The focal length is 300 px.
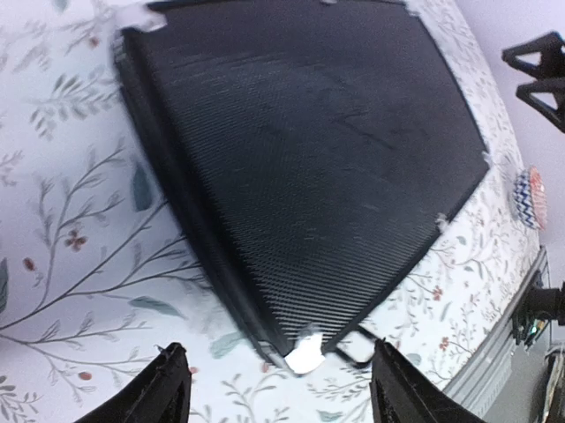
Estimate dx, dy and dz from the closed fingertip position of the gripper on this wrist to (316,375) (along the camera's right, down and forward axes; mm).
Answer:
(27, 74, 106)

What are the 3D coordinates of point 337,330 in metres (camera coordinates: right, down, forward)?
(0.029, 0.061, 0.139)

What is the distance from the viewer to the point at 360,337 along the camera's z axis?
224 millimetres

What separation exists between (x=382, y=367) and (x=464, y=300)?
30.1cm

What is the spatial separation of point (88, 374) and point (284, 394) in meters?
0.13

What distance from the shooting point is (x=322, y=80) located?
0.535 feet

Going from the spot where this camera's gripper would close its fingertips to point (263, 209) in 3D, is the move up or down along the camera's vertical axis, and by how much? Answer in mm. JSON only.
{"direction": "up", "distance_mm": 51}

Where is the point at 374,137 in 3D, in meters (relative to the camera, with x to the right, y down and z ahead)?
(0.058, -0.043, 0.175)

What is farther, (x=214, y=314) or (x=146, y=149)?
(x=214, y=314)

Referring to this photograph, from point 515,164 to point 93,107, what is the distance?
675 mm

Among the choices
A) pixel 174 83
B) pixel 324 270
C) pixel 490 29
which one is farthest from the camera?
pixel 490 29

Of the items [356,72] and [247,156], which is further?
[356,72]

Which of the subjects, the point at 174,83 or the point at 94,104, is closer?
the point at 174,83

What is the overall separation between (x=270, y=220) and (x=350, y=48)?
135mm

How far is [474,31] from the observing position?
53.1cm

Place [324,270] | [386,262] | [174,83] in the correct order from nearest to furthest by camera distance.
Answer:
1. [174,83]
2. [324,270]
3. [386,262]

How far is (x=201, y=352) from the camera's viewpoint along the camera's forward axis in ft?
0.55

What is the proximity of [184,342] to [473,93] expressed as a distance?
547 mm

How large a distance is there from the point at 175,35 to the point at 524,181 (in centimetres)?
51.5

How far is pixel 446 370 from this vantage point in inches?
10.81

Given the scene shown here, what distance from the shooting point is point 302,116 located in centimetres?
15.1

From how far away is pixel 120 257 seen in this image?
15.4 cm

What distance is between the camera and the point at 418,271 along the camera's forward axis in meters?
0.27

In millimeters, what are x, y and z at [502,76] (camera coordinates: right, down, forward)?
(512, -302, 515)

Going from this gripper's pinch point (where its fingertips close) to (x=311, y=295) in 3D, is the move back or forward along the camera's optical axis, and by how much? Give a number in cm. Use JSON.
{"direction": "forward", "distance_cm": 4.2}

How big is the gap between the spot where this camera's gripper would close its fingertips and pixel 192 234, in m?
0.08

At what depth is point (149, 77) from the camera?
118mm
